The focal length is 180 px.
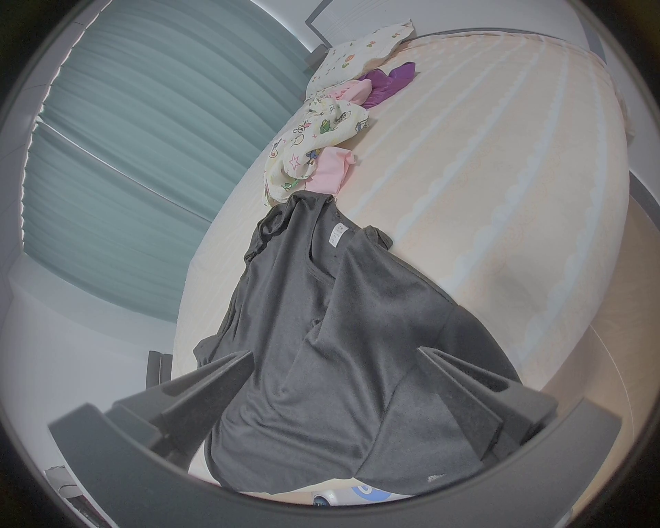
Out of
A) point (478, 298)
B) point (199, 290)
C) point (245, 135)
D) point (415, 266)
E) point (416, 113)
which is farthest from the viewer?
point (245, 135)

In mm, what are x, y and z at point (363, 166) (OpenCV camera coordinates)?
(54, -160, 265)

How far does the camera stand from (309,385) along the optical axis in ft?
0.54

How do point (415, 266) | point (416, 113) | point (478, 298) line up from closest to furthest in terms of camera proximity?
point (478, 298) → point (415, 266) → point (416, 113)

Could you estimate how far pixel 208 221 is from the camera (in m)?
1.45

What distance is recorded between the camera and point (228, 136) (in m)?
1.11

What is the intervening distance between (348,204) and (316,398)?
0.25 metres

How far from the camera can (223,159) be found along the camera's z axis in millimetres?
1202

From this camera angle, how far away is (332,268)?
0.722 feet

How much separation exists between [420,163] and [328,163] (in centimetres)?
15.0

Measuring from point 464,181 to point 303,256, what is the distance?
227 millimetres

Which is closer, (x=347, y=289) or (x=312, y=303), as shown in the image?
(x=347, y=289)

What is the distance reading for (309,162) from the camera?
0.937 ft

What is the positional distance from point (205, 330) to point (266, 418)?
0.39 meters

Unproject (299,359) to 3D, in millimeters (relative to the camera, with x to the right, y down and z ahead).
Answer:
(-33, 105, 182)

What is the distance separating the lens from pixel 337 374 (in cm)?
15.0

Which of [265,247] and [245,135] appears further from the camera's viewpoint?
[245,135]

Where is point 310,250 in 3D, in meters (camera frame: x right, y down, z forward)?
(-0.026, -0.020, 0.248)

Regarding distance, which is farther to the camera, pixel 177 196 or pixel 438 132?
pixel 177 196

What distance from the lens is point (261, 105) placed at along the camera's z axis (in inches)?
41.67

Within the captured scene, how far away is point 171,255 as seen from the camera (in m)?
1.44

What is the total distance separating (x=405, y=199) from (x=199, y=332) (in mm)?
660

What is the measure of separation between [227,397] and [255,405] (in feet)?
0.69
